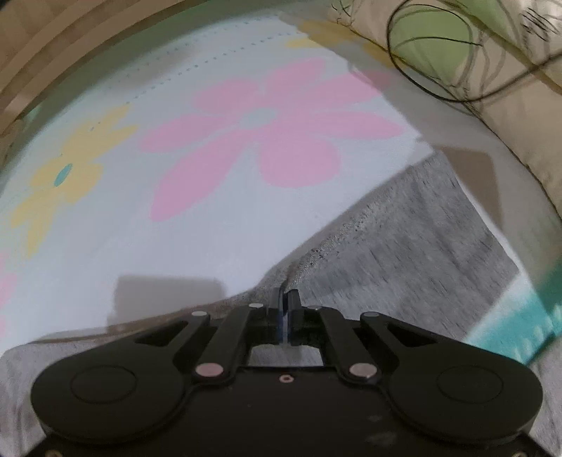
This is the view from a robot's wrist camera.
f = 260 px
Give me the range from the camera to the point at <405, 134>. I need it in inches. approximately 11.3 inches
Check whether the distance from the camera to the point at <140, 277> exceeds 22 inches. (yes/no) no
Determine whether the point at <165, 103> is positioned farther from the camera than the point at <211, 28>. (yes/no) no
Quick one: how much further out is the point at <212, 60> than the point at <149, 124>? I need it in inches. approximately 2.5 inches
What's the distance to the point at <201, 227> from the camera position? I need it in inches. approximately 10.1 inches
